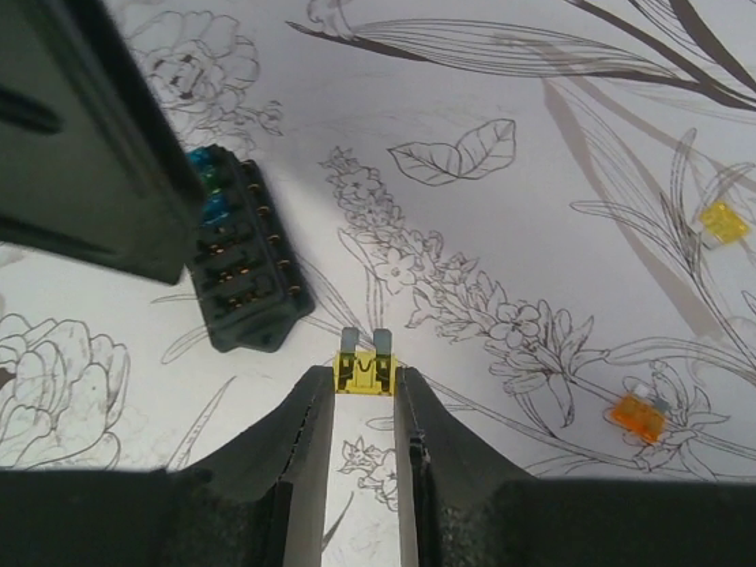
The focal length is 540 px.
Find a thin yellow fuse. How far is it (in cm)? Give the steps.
Location: (363, 372)
Endpoints: (335, 360), (395, 362)
Size in the image = √((395 − 335)² + (362 − 360)²) = 60 px
True size ≈ 1.7 cm
Depth = focal length × true size ÷ size in the image = 540 × 1.7 ÷ 60 = 15.3 cm
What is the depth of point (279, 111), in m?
0.304
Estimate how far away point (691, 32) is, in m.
0.275
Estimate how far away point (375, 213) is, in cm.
27.2
